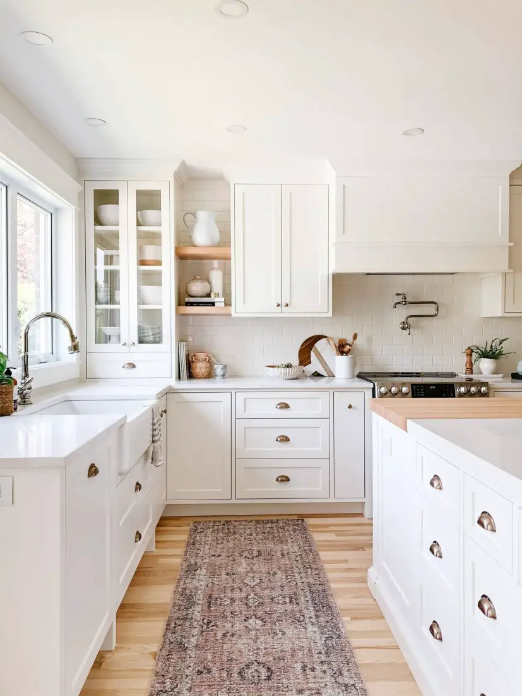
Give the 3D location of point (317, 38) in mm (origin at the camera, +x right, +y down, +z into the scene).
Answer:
(229, -1259, 2035)

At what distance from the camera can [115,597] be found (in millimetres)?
1959

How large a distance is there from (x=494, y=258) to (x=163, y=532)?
2.94 metres

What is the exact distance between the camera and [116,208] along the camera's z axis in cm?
354

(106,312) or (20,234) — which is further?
(106,312)

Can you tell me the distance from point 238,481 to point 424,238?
2.13 metres

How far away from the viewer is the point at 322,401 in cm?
342

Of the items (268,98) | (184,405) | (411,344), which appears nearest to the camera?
(268,98)

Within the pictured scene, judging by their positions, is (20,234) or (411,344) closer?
(20,234)

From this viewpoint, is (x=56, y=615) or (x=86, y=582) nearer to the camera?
(x=56, y=615)

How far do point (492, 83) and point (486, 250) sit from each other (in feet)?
4.48

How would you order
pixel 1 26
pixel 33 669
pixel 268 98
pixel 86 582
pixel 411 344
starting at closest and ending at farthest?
pixel 33 669, pixel 86 582, pixel 1 26, pixel 268 98, pixel 411 344

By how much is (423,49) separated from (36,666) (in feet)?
8.49

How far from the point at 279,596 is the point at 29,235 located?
2.48 meters

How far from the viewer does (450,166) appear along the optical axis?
3.48m

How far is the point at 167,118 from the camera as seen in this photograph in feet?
9.25

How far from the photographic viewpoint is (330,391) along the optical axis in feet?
11.2

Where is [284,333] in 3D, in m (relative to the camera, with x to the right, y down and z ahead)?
(0.19, -0.12, 3.98)

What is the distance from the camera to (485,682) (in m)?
1.22

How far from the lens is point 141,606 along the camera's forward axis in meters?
2.30

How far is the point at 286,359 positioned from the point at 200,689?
2.53 meters

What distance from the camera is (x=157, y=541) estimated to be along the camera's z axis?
3.05 metres

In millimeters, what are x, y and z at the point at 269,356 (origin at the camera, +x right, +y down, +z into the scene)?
(65, 68, 3973)
